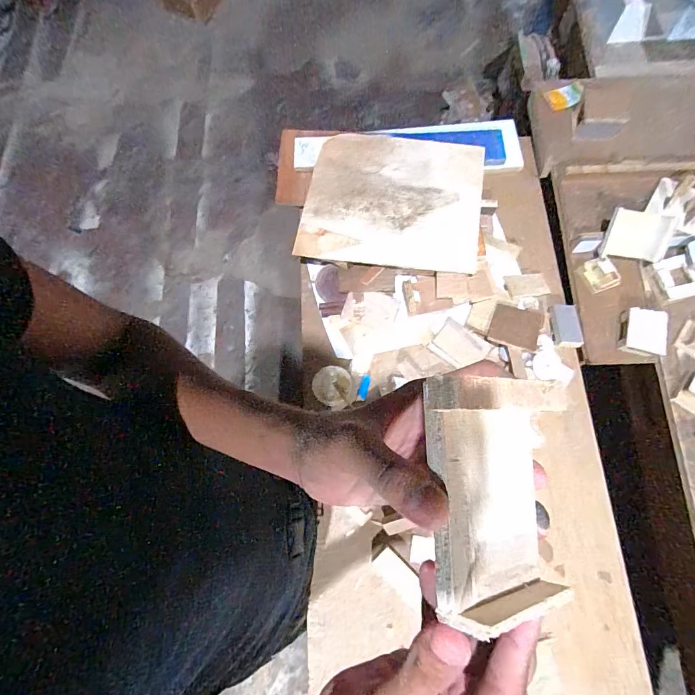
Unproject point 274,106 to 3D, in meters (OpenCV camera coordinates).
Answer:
(-0.337, -1.135, 1.972)

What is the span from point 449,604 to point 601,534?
0.639 meters

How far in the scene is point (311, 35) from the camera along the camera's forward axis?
6.654 feet

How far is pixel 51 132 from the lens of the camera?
1.823 meters

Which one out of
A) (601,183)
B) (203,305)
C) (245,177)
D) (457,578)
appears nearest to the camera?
(457,578)

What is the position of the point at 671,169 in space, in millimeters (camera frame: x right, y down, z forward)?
(634, -344, 777)

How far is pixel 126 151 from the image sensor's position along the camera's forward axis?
187.8cm

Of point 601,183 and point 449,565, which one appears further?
point 601,183

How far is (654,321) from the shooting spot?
70.1cm

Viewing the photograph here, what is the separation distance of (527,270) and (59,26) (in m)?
2.423

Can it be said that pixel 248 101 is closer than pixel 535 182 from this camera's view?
No

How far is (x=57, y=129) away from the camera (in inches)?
72.41

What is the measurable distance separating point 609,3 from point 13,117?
2.249 m

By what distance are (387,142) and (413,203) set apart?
0.561ft

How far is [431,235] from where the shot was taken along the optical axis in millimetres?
768

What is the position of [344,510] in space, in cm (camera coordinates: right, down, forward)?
(-0.3, 28.6, 68.4)

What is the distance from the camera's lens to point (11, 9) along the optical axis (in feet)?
6.364

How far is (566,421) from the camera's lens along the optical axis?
2.315 feet

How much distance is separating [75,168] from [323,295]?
5.406 ft

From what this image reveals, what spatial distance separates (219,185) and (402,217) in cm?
132.0

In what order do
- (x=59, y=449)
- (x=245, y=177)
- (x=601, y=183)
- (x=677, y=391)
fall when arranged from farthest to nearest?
1. (x=245, y=177)
2. (x=601, y=183)
3. (x=677, y=391)
4. (x=59, y=449)

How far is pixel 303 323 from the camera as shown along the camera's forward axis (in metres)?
0.816

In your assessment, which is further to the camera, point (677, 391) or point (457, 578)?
point (677, 391)
